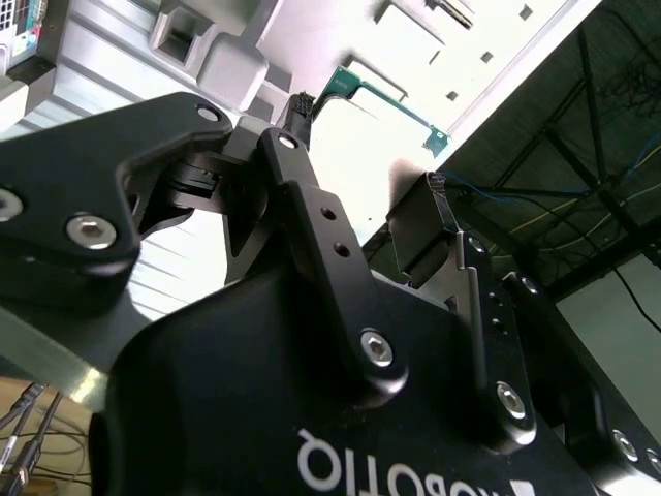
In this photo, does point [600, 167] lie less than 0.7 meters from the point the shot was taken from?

no

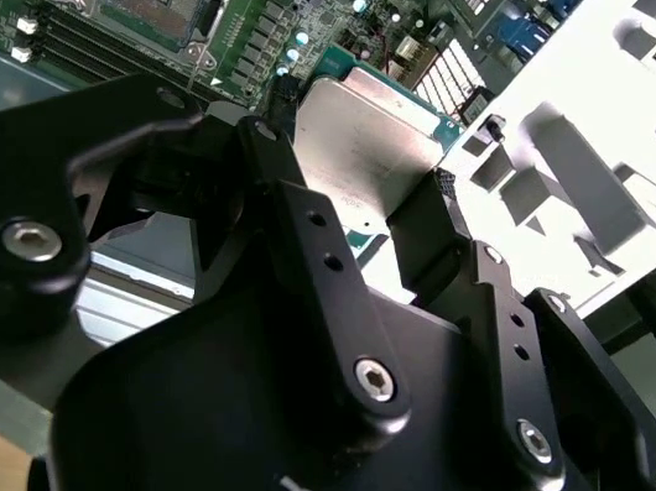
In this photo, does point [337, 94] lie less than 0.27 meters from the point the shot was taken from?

yes

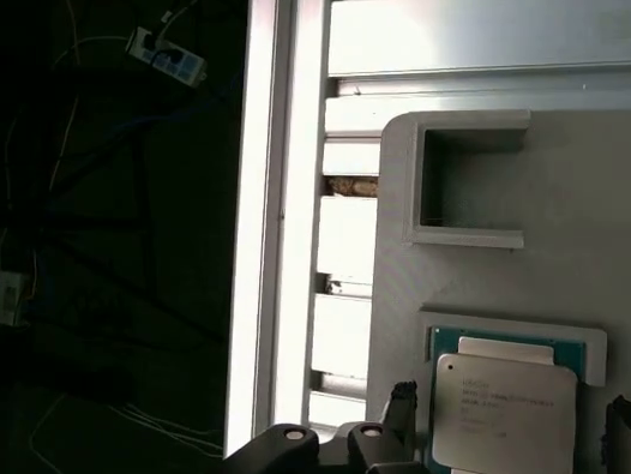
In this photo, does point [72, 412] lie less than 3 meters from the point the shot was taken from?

yes

